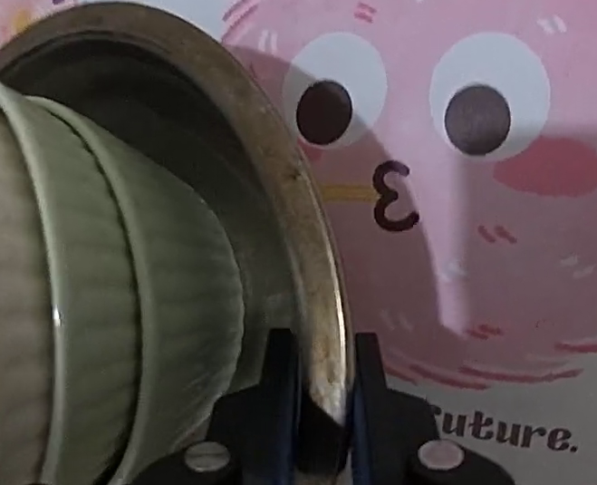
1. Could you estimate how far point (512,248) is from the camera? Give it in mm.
About 141 mm from the camera.
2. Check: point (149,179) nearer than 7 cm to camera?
no
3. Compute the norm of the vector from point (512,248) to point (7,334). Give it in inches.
Looks like 4.7 in.
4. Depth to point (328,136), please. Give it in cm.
16.4 cm, roughly.
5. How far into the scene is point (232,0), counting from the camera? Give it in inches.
The camera is 7.0 in from point (232,0).
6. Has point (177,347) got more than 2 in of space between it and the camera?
yes
